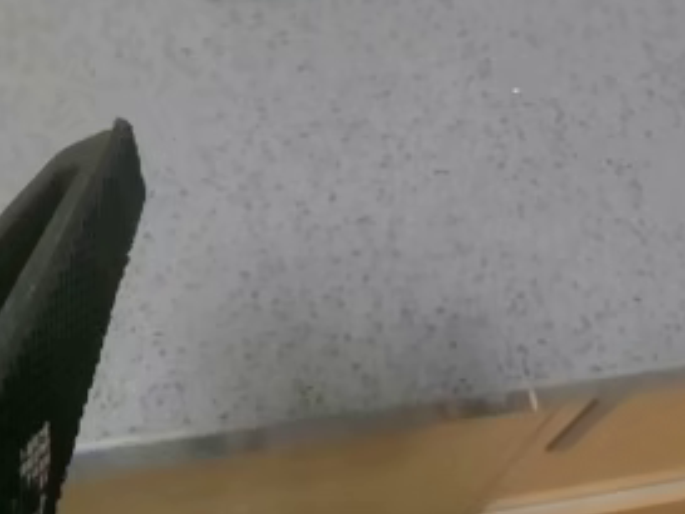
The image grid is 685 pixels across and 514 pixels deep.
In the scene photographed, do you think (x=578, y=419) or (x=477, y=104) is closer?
(x=578, y=419)

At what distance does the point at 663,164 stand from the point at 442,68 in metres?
0.14

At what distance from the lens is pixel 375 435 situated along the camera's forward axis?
0.39m

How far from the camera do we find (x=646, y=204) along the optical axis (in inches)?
16.88

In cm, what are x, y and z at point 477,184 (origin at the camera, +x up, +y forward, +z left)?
(3.9, 43.2, -7.3)

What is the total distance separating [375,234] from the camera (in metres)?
0.42

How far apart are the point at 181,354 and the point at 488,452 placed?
0.569 feet

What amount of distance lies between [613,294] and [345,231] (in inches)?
5.44

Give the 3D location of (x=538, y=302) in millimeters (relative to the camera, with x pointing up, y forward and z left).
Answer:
(-22, 402, -97)

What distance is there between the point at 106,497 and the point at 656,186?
1.065ft

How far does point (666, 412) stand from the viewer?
17.11 inches

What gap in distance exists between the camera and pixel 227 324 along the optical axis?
39.4 cm

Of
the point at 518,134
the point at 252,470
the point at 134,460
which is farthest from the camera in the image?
the point at 518,134

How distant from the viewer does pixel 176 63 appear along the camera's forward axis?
463mm

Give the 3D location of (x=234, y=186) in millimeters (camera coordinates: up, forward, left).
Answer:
(37, 428, 56)

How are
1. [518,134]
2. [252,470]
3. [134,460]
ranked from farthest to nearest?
[518,134] > [252,470] > [134,460]

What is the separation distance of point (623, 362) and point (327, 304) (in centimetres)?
14.5

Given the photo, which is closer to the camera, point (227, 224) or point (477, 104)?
point (227, 224)

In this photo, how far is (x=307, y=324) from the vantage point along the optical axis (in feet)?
1.30

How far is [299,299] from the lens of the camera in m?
0.40

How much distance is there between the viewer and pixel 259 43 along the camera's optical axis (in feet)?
1.55

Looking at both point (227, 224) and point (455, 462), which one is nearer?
point (227, 224)

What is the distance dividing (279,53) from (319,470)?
232 millimetres
